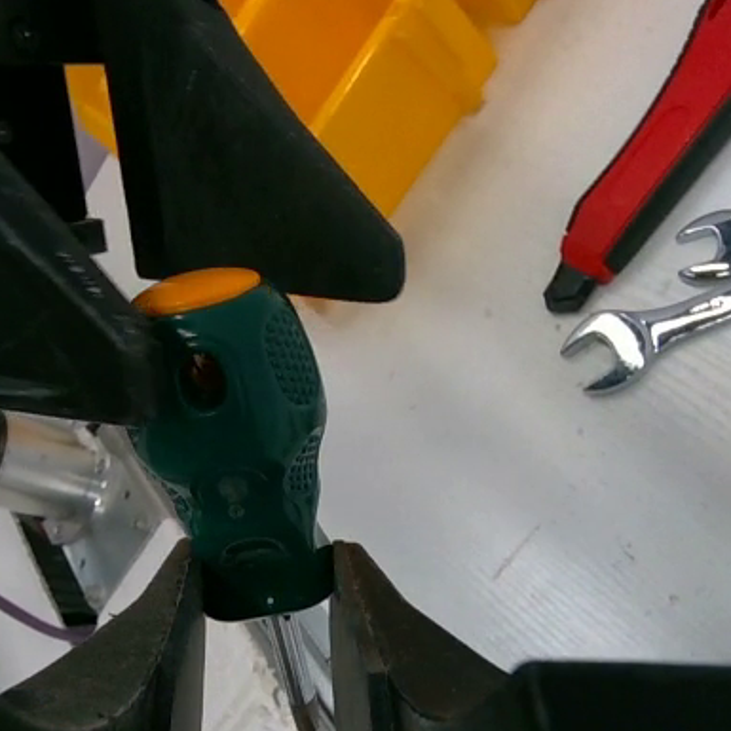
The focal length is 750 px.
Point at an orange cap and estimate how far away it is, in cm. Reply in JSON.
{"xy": [200, 291], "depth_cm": 11.3}
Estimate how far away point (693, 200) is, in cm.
29.9
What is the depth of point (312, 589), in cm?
13.5
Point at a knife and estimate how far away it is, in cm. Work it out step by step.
Location: (686, 131)
Edges: (643, 117), (711, 162)
Size in the image = sqrt((711 - 643)^2 + (162 - 117)^2) = 82 px
True size: about 3.2 cm
Distance from the camera = focal length * true size / size in the image = 750 * 3.2 / 82 = 29.3 cm
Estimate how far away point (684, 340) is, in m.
0.288
